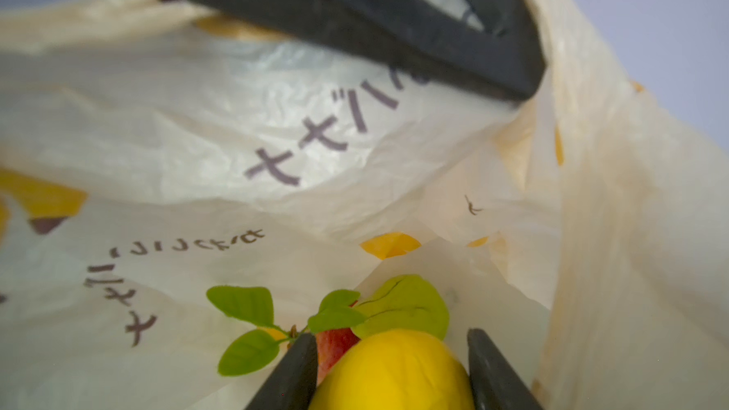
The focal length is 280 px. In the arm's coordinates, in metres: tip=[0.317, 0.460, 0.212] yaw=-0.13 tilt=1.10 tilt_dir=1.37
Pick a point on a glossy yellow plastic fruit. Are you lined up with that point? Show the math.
Glossy yellow plastic fruit: at (391, 393)
Spot straight below the gripper: (385, 345)
Gap right in the picture ≈ -0.001 m
Gap up in the picture ≈ -0.013 m
Picture right, in the arm's axes = (cos(yaw), sin(yaw)) = (cos(-0.13), sin(-0.13)) = (0.992, -0.130)
Picture up, in the arm's axes = (-sin(yaw), cos(yaw)) = (0.130, 0.992)
Move = gap right × picture right + gap up × picture up = -0.001 × (0.992, -0.130) + (-0.013) × (0.130, 0.992) = (-0.003, -0.013) m
Goal = tip + move = (0.317, 0.460) + (-0.003, -0.013) = (0.314, 0.447) m
Distance to move = √((-0.003)² + (-0.013)²) = 0.013 m
Lined up (within 0.02 m)? 0.013 < 0.02, so yes
